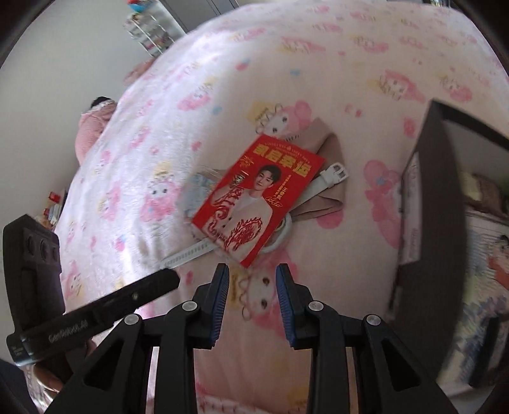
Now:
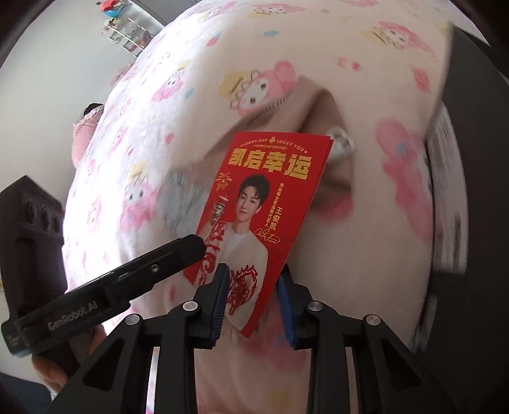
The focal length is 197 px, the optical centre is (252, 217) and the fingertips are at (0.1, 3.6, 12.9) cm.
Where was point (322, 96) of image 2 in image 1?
[330, 138]
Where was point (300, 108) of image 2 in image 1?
[312, 145]
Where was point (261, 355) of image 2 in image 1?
[267, 324]
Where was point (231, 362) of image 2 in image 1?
[237, 332]
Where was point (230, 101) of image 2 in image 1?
[256, 126]
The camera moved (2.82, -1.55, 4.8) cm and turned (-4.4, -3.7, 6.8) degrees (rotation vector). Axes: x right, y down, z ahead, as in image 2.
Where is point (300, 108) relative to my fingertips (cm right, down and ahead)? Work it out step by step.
In image 1: (312, 145)
Lens distortion: large, but it mostly cancels out here
Corrected for the turn = (312, 145) rotated by (4.4, 3.7, -6.8) degrees = (318, 118)
Shift in x = 318 - 300 = 18 px
Pixels from centre = 318 - 252 = 66 px
Depth = (focal length * move right - pixels from centre * move ahead) / shift = (197 * 2.82 - 66 * 4.8) / 18 = (555.54 - 316.8) / 18 = 238.74 / 18 = 13.3 cm
Right of the camera ≈ 3.8 cm
Down from the camera ≈ -8.5 cm
From the fingertips = (right, down, depth) - fingertips = (3.8, -8.5, 13.3) - (0.1, 3.6, 12.9) = (3.7, -12.1, 0.4) cm
Between the fingers? no
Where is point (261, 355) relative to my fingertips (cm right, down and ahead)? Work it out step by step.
In image 1: (267, 324)
Lens distortion: too large to triangulate
Estimated depth ≈ 11.6 cm
Right of the camera ≈ 0.7 cm
Down from the camera ≈ 9.8 cm
From the fingertips = (right, down, depth) - fingertips = (0.7, 9.8, 11.6) - (0.1, 3.6, 12.9) = (0.6, 6.2, -1.3) cm
Between the fingers? no
